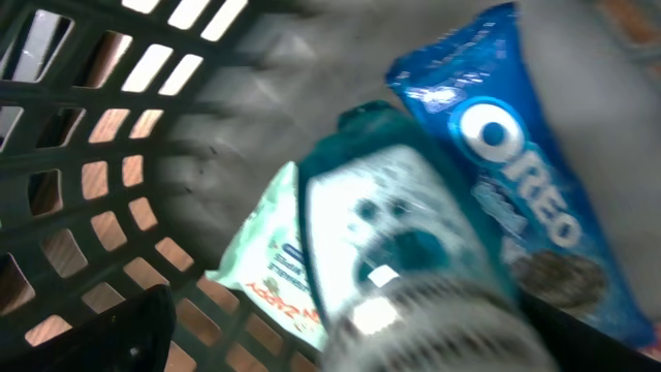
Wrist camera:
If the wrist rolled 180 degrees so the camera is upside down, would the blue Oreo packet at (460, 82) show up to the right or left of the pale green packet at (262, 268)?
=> left
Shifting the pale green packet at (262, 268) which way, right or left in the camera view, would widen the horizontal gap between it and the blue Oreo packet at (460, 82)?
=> left
